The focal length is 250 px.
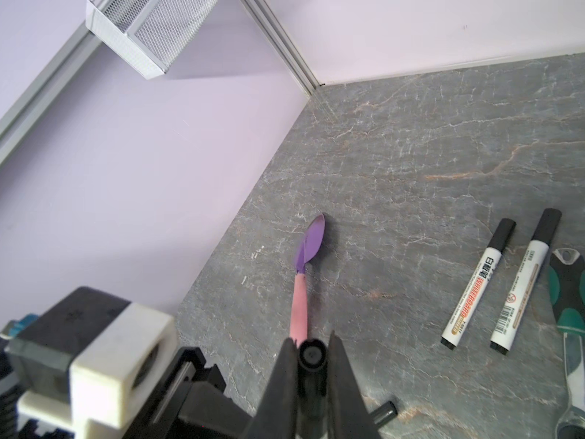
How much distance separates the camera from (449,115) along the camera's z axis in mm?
346

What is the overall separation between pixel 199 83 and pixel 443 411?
0.629 metres

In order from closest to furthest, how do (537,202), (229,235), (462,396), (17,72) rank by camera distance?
1. (462,396)
2. (537,202)
3. (17,72)
4. (229,235)

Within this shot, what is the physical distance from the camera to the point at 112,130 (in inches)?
18.76

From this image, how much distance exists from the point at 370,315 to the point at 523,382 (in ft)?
0.463

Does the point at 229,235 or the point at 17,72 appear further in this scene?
the point at 229,235

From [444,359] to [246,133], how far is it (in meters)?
0.559

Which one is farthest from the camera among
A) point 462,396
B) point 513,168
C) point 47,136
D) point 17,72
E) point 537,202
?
point 47,136

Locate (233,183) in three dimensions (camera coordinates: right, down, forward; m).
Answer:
(-0.144, -0.086, 0.620)

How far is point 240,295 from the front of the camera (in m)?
0.475

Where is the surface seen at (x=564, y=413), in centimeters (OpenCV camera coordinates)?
(20.3, 13.5, 17.3)

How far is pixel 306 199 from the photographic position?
0.471 meters

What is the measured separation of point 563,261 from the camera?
195mm

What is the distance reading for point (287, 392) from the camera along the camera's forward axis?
2.76 inches

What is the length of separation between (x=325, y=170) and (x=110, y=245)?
1.496 feet

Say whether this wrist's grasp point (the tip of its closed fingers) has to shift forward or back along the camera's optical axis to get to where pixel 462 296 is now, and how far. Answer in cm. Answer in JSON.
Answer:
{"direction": "forward", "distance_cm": 14.1}

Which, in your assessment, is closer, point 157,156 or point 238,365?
point 238,365

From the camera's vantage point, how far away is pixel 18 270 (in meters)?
0.465

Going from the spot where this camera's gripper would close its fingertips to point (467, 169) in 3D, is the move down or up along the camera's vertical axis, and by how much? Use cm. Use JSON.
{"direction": "up", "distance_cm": 10.7}

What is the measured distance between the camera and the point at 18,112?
392 millimetres

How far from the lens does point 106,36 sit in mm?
388

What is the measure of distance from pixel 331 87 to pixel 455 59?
0.913 feet

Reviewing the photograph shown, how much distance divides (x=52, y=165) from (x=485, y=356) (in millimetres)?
663

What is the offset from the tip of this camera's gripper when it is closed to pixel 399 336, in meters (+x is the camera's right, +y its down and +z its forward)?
(0.113, 0.072, 0.171)

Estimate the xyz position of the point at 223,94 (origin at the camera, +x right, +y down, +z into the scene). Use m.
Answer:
(-0.153, -0.265, 0.560)

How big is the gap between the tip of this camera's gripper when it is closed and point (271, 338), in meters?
0.312

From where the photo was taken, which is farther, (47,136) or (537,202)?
(47,136)
